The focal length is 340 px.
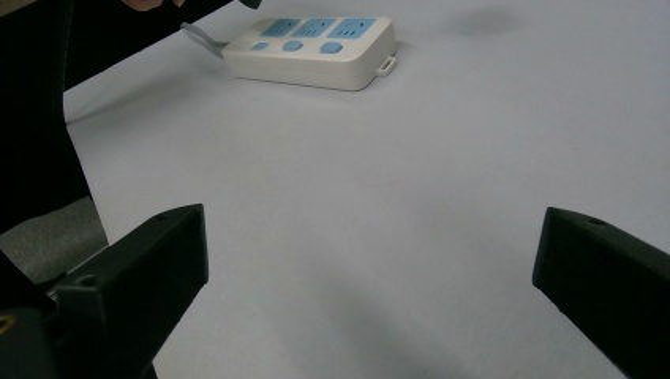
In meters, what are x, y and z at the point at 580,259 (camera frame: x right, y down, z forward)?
(0.055, 0.015, 0.076)

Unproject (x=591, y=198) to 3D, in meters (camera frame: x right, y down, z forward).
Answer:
(0.123, 0.004, 0.162)

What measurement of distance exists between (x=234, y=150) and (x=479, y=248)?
7.56 inches

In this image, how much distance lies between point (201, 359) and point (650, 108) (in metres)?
0.27

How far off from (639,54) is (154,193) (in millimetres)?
344

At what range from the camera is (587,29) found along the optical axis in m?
0.24

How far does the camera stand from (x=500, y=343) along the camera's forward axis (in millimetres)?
136

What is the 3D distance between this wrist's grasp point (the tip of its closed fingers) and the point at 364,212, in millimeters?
84

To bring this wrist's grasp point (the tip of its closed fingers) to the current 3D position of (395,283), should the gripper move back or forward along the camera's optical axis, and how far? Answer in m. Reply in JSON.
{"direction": "forward", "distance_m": 0.052}

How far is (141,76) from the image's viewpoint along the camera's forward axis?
1.414 feet

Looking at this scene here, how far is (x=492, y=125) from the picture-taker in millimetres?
209

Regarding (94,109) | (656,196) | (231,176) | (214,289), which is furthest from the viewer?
(94,109)

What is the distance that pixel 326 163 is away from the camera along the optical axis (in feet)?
0.76

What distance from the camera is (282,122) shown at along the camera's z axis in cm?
27.6

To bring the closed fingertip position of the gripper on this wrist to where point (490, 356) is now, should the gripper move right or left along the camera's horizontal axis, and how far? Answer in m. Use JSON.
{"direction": "right", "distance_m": 0.053}

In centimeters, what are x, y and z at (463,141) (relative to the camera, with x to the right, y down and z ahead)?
(7.9, -3.0, 20.7)

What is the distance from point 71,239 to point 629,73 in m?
1.42

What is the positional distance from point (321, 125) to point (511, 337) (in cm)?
18.1

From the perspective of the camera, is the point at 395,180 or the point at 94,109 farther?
the point at 94,109

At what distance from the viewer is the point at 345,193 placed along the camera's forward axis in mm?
209

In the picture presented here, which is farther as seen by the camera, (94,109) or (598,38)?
(94,109)

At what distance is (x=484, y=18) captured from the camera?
0.29 metres

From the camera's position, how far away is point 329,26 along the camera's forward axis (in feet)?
0.97

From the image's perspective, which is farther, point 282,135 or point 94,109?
point 94,109

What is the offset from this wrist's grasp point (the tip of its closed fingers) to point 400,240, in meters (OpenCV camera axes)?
(0.026, 0.018, 0.066)

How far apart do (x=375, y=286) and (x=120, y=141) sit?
30.3 centimetres

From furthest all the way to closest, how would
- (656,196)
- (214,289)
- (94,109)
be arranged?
(94,109)
(214,289)
(656,196)
